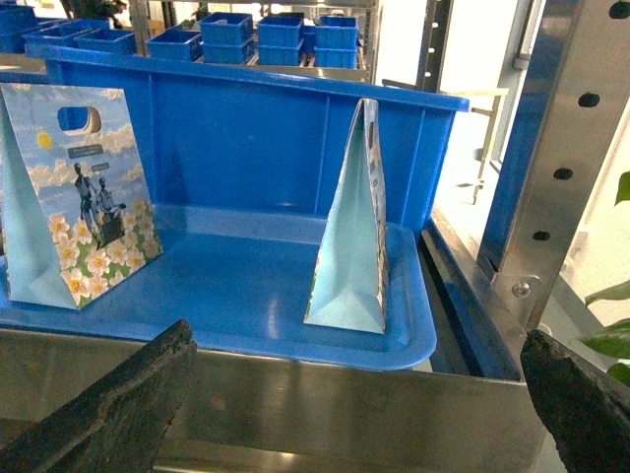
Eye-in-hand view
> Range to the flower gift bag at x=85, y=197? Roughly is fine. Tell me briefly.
The camera is separated from the flower gift bag at x=85, y=197 by 0.30 meters.
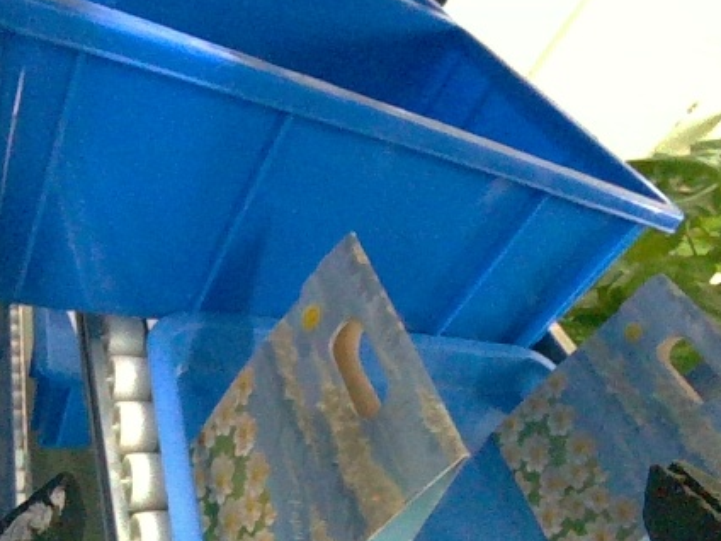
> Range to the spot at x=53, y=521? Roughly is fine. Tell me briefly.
The camera is separated from the spot at x=53, y=521 by 0.08 meters.
